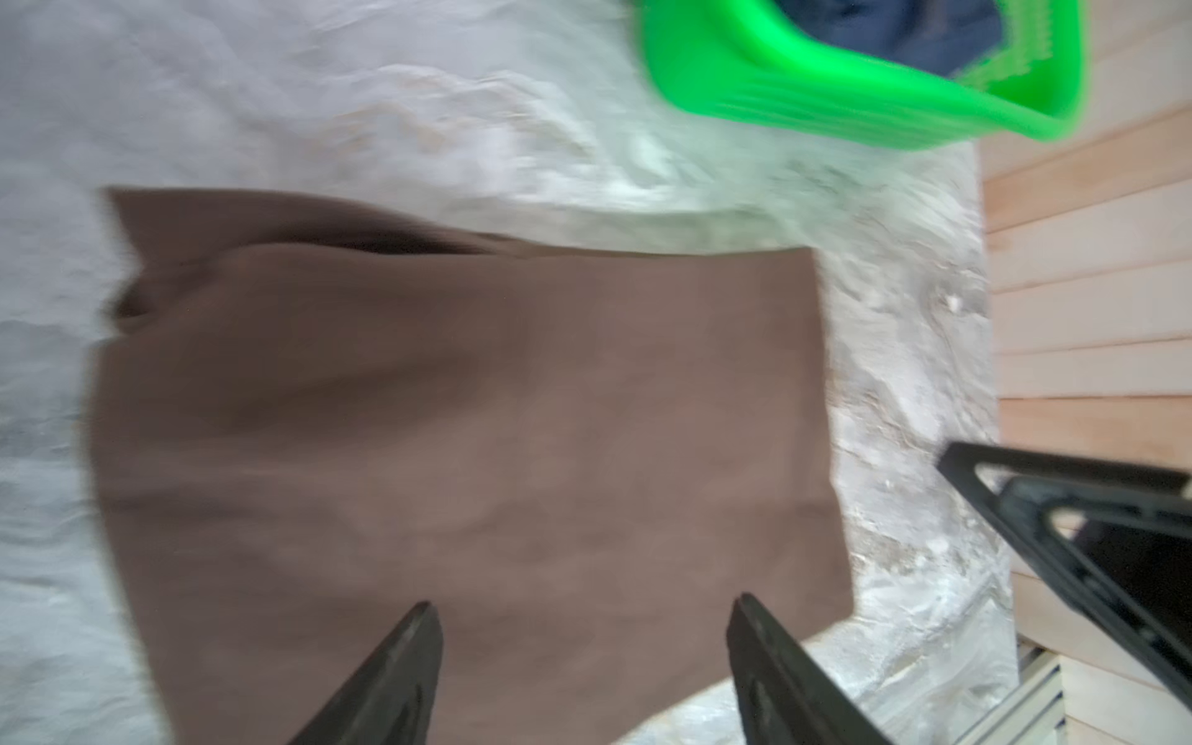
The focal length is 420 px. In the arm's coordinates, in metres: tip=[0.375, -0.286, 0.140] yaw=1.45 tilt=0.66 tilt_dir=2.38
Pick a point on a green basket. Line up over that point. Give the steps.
Green basket: pixel (726, 79)
Going straight down, the gripper lands at: (482, 519)
Error right in the image ≈ 0.127 m
Error up in the image ≈ 0.213 m
Image right, in the arm's axes = (cos(yaw), sin(yaw)) = (cos(1.45), sin(1.45)) = (0.121, 0.993)
Image up, in the arm's axes = (-sin(yaw), cos(yaw)) = (-0.993, 0.121)
Move = error right · image right + error up · image up = 0.127 · (0.121, 0.993) + 0.213 · (-0.993, 0.121) = (-0.196, 0.152) m
Goal = tip + move = (0.375, -0.286) + (-0.196, 0.152) = (0.179, -0.134) m
Length of the move = √((-0.196)² + 0.152²) = 0.248 m
Lined up before moving (within 0.02 m)? 0.248 ≥ 0.02, so no
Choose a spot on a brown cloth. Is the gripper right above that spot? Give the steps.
Brown cloth: pixel (399, 412)
Going straight down, the gripper lands at: (482, 519)
Error right in the image ≈ -0.034 m
Error up in the image ≈ 0.044 m
Image right, in the arm's axes = (cos(yaw), sin(yaw)) = (cos(1.45), sin(1.45)) = (0.121, 0.993)
Image up, in the arm's axes = (-sin(yaw), cos(yaw)) = (-0.993, 0.121)
Move = error right · image right + error up · image up = -0.034 · (0.121, 0.993) + 0.044 · (-0.993, 0.121) = (-0.048, -0.028) m
Goal = tip + move = (0.375, -0.286) + (-0.048, -0.028) = (0.327, -0.314) m
Length of the move = √((-0.048)² + (-0.028)²) = 0.056 m
Lined up (within 0.02 m)? 0.056 ≥ 0.02, so no
